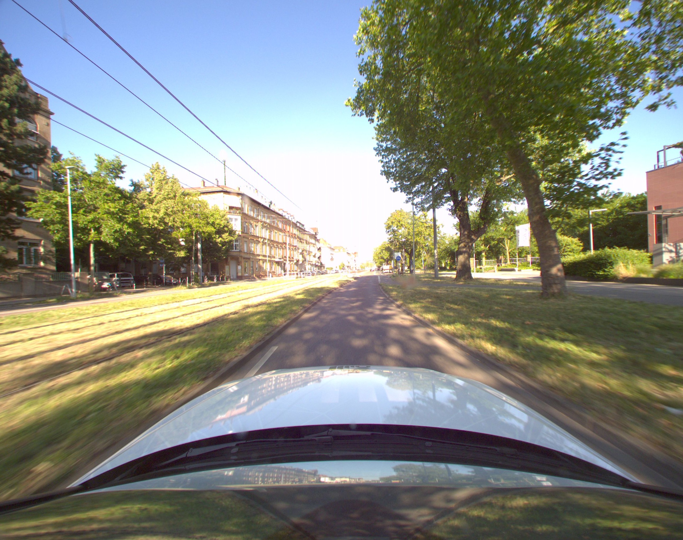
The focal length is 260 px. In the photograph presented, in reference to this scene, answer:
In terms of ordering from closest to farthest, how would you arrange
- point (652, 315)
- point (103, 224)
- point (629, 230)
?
point (652, 315), point (103, 224), point (629, 230)

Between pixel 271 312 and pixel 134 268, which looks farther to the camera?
pixel 134 268

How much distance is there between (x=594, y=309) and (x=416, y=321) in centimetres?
444

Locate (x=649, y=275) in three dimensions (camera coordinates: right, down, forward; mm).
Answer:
(14930, 343, 12590)

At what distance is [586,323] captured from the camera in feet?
18.4

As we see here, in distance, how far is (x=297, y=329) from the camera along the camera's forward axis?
660 cm

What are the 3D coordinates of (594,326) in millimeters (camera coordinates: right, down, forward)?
(5261, 1201, 5407)

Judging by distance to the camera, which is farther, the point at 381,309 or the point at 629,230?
the point at 629,230

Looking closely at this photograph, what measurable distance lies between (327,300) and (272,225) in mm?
52368

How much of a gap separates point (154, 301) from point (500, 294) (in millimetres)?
16316

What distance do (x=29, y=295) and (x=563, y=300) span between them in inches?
1235

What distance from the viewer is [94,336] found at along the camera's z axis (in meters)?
5.47

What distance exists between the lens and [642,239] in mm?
41697

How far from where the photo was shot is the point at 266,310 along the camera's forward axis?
8.32 metres

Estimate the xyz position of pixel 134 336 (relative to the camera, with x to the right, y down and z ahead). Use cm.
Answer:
(-442, 140, 533)

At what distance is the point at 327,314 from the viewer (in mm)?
8869

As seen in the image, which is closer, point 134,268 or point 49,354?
point 49,354

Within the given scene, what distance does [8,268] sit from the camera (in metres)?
19.5

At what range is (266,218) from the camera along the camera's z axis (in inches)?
2307

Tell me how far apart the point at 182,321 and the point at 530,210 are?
1138 centimetres

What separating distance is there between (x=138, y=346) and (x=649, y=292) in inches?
607

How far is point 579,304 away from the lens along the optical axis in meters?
7.29

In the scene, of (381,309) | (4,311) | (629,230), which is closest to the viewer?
(381,309)
